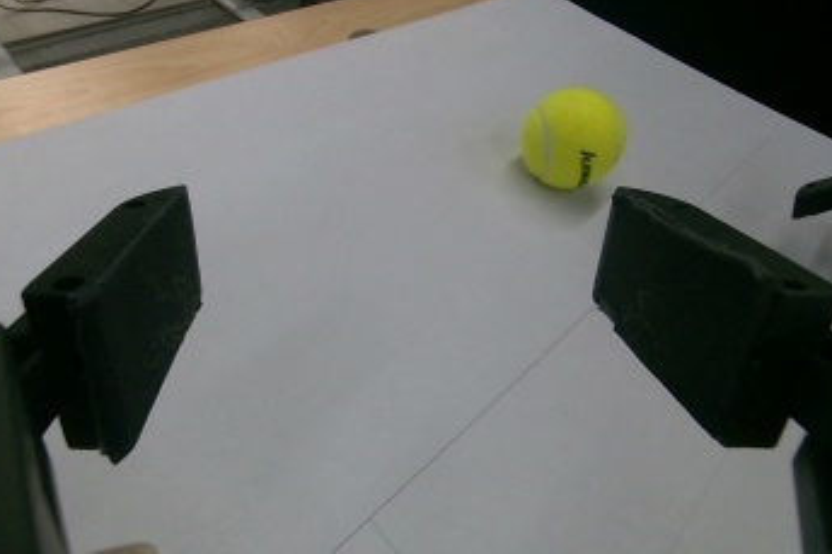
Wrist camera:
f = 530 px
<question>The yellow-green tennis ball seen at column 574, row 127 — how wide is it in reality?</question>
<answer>0.064 meters</answer>
